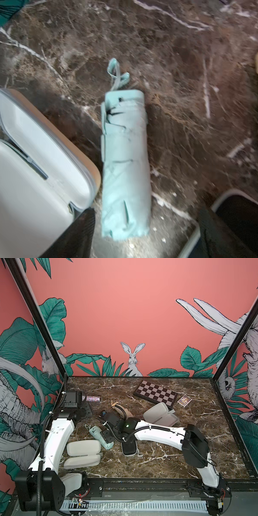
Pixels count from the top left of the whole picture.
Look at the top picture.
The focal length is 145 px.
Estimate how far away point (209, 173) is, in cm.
19.2
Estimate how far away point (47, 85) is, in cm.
23.6
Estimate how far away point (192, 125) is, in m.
0.20
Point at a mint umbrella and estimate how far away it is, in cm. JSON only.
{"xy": [125, 164], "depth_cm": 16.3}
